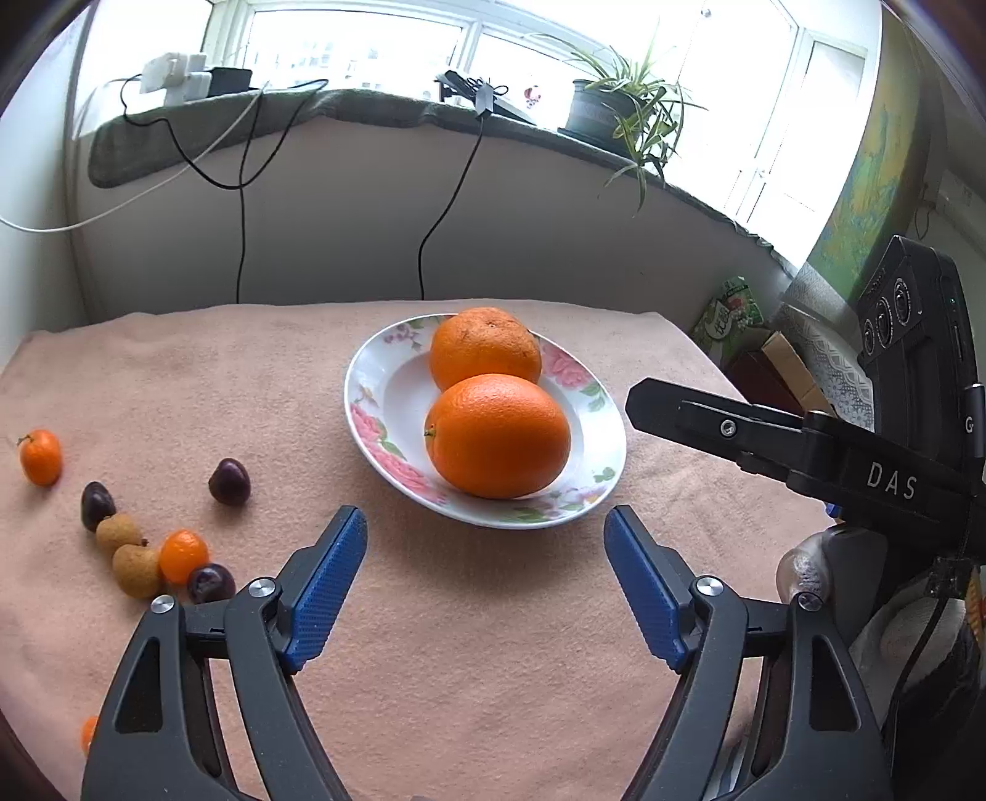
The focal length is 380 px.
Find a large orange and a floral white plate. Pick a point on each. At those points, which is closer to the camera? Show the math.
Large orange: at (498, 437), depth ≈ 16.9 cm
Floral white plate: at (388, 393), depth ≈ 22.9 cm
Comparison: 16.9 < 22.9
Closer: large orange
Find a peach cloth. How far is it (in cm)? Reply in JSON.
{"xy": [484, 663], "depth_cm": 14.2}
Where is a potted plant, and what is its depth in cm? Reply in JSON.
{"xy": [628, 112], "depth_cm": 39.0}
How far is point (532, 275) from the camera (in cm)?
53.6
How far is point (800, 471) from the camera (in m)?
0.07
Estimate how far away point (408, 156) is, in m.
0.35
